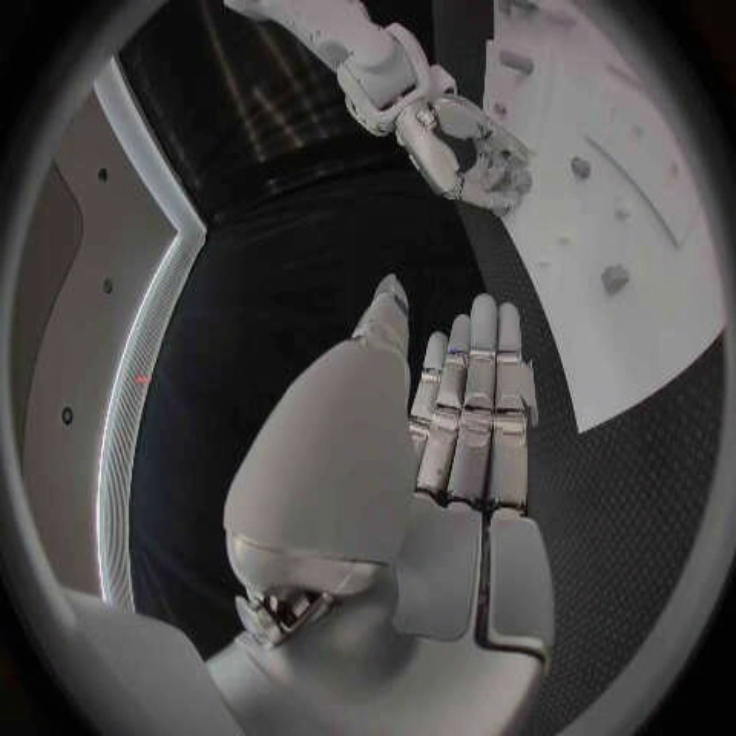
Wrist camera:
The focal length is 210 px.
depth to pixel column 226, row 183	112.9 centimetres
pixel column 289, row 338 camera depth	80.4 centimetres
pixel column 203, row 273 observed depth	113.5 centimetres
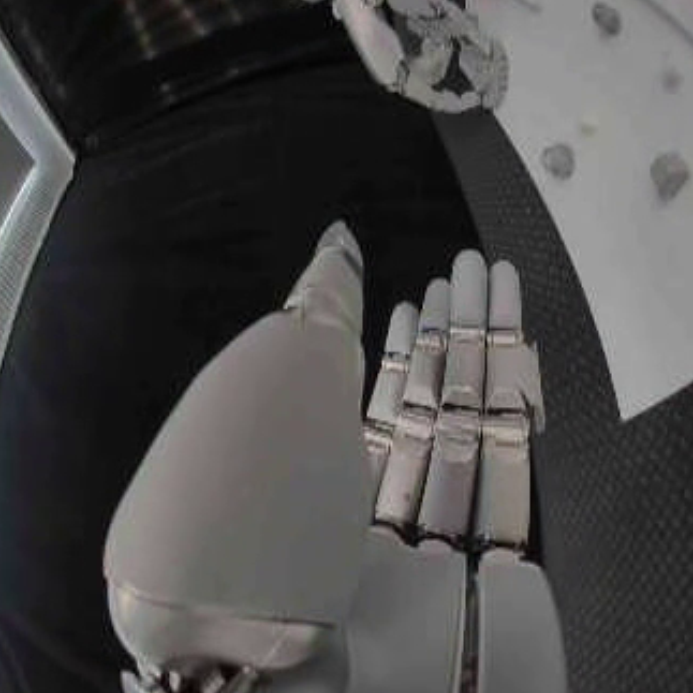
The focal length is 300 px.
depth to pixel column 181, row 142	106.2 centimetres
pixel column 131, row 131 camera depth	118.3 centimetres
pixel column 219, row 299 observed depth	73.5 centimetres
